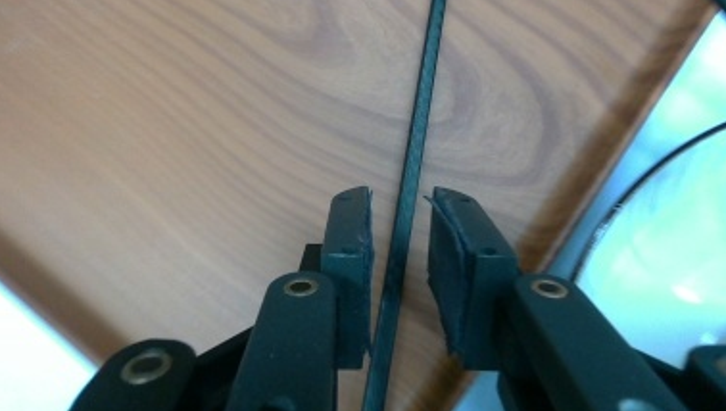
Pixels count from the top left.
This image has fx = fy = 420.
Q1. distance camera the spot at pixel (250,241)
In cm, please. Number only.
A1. 13.1

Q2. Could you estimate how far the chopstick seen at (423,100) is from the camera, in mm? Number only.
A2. 138

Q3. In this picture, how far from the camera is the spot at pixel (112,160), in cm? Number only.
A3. 13.6

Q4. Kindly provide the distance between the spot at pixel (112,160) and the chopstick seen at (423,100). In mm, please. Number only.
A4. 104

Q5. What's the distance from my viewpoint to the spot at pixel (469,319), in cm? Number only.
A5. 7.7

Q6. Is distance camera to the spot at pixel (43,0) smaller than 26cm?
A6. yep

